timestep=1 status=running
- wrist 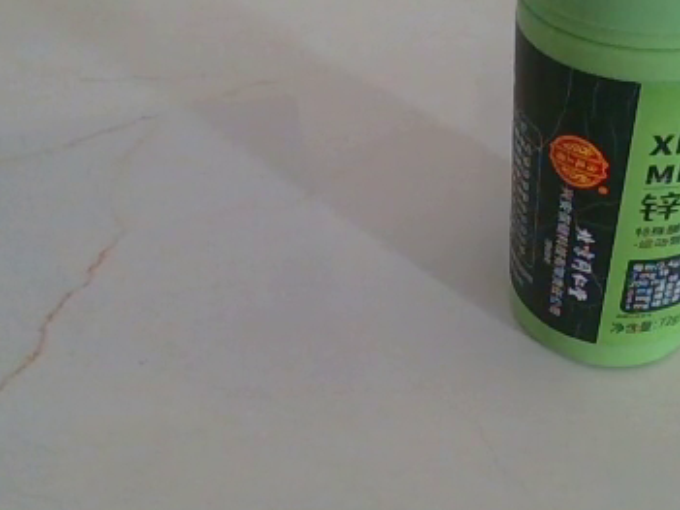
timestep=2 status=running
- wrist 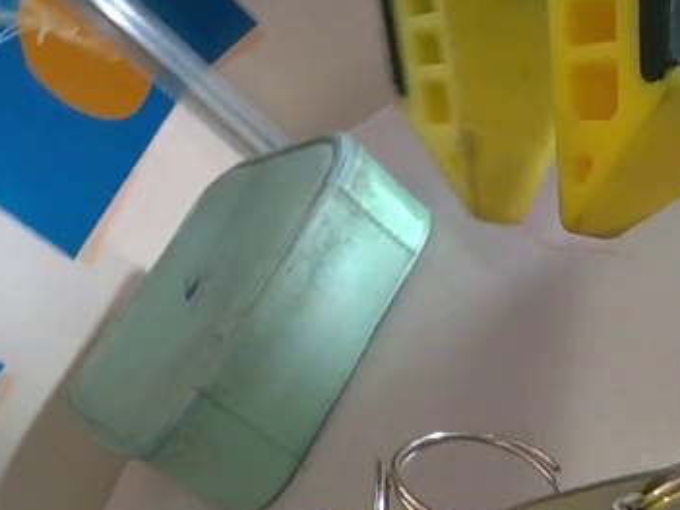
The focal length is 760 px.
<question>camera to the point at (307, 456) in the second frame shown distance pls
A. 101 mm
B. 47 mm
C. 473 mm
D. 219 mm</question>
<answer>C.</answer>
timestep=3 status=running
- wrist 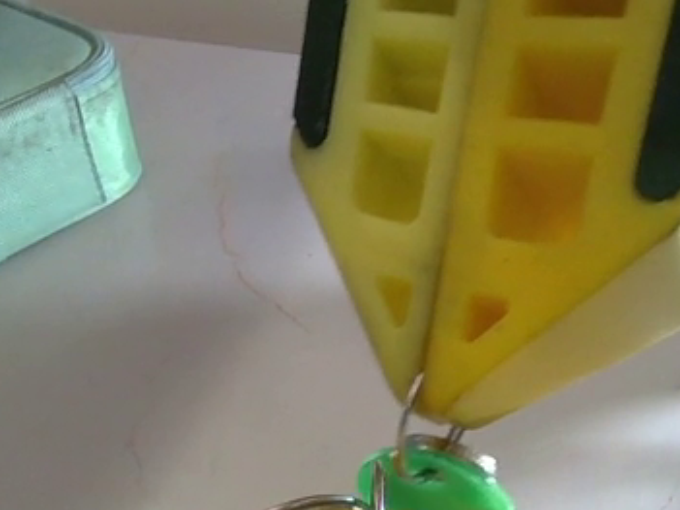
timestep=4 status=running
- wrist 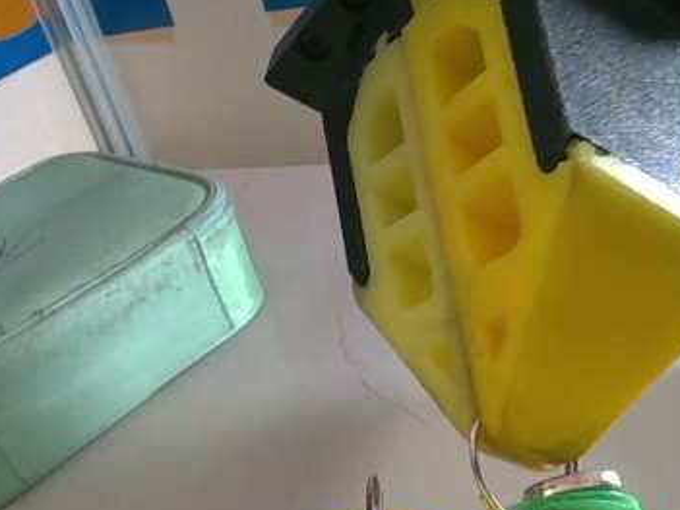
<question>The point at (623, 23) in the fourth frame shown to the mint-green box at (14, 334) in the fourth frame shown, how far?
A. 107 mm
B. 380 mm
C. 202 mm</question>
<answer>B.</answer>
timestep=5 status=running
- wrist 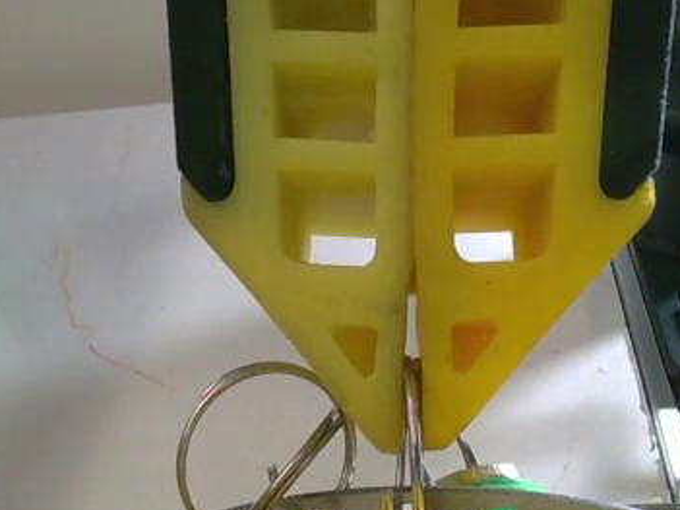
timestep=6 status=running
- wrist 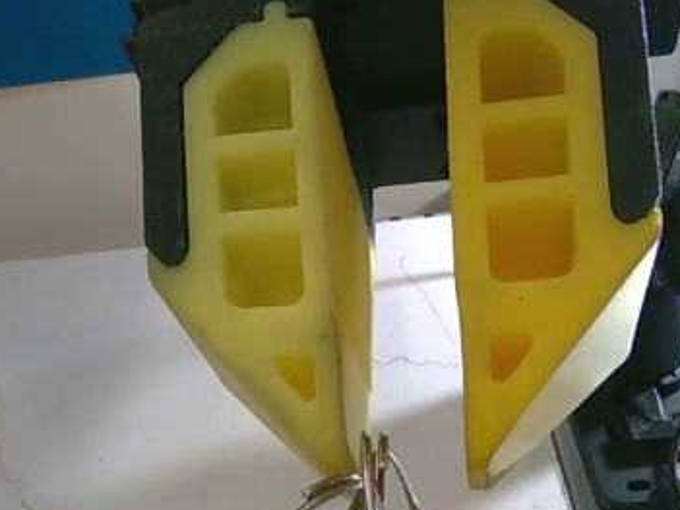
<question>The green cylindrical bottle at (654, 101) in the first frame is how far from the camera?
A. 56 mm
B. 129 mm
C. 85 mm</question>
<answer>B.</answer>
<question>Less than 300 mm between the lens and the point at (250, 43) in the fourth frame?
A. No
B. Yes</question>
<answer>A.</answer>
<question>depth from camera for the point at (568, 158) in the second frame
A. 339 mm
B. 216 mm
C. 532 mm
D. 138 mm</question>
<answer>D.</answer>
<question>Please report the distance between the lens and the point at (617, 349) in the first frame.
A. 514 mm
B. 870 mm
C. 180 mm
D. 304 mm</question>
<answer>C.</answer>
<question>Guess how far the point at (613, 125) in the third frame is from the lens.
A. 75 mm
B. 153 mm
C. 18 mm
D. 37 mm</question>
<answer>A.</answer>
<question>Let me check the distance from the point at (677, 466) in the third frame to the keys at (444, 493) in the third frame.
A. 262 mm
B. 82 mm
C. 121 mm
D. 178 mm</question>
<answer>A.</answer>
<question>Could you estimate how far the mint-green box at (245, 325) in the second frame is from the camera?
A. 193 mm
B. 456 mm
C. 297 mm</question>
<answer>B.</answer>
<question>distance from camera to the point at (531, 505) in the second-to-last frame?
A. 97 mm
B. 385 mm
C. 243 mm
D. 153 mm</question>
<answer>A.</answer>
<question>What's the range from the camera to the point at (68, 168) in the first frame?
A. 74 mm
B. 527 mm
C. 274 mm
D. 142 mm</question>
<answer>C.</answer>
